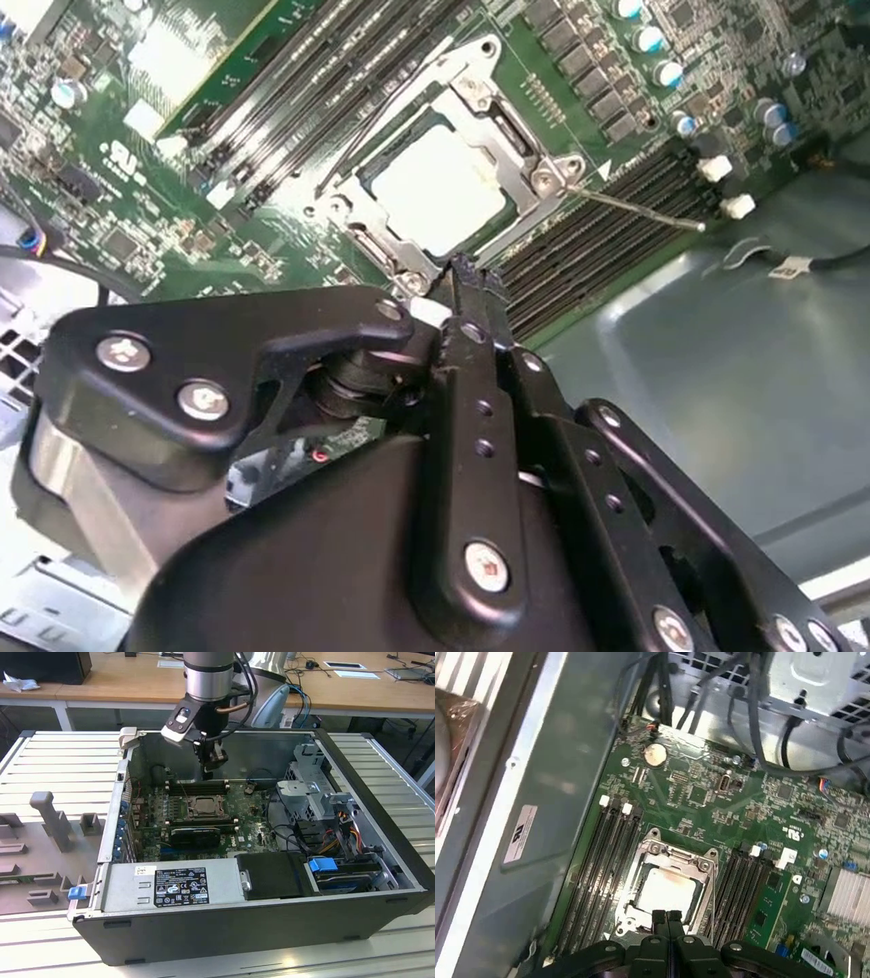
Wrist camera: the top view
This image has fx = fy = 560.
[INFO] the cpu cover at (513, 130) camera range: 0.210 metres
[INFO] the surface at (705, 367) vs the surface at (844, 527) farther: the surface at (705, 367)
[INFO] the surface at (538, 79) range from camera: 0.204 metres
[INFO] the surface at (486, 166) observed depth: 0.215 metres
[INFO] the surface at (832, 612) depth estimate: 0.127 metres
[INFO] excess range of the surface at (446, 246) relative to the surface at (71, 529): 0.158 metres
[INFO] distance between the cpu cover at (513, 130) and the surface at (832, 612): 0.174 metres
